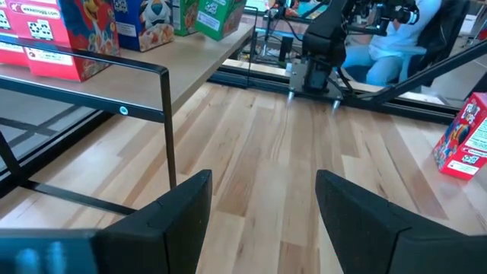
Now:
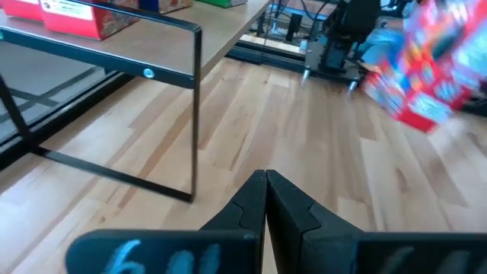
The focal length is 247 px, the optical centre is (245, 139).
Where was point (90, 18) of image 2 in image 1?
[71, 64]
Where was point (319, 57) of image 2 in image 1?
[302, 79]
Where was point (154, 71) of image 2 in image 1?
[128, 108]
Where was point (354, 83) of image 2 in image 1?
[338, 101]
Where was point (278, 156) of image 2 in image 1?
[261, 178]
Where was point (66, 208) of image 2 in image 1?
hidden
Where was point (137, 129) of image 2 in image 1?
[125, 157]
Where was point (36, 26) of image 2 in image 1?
[23, 71]
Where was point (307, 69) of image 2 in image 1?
[291, 91]
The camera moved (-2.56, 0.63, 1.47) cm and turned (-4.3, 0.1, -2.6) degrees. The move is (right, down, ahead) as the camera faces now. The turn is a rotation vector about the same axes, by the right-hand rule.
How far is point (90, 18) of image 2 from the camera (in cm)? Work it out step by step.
In image 1: (71, 64)
Lens distortion: small
Corrected for the turn = (71, 64) rotated by (4.3, -0.1, 2.6) degrees = (70, 35)
Disparity in x = 70 − 90 = -20 px
Pixels from centre = 70 − 245 = -175 px
Depth = (focal length × move right − pixels from centre × move ahead) ÷ disparity = (247 × (-2.56) − (-175) × 1.47) ÷ (-20) = (-632.32 − (-257.25)) ÷ (-20) = -375.07 ÷ (-20) = 18.8 cm
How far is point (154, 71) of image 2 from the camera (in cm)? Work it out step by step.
In image 1: (128, 108)
Lens distortion: small
Corrected for the turn = (128, 108) rotated by (4.3, -0.1, 2.6) degrees = (128, 84)
Disparity in x = 128 − 154 = -26 px
Pixels from centre = 128 − 245 = -117 px
Depth = (focal length × move right − pixels from centre × move ahead) ÷ disparity = (247 × (-2.56) − (-117) × 1.47) ÷ (-26) = (-632.32 − (-171.99)) ÷ (-26) = -460.33 ÷ (-26) = 17.7 cm
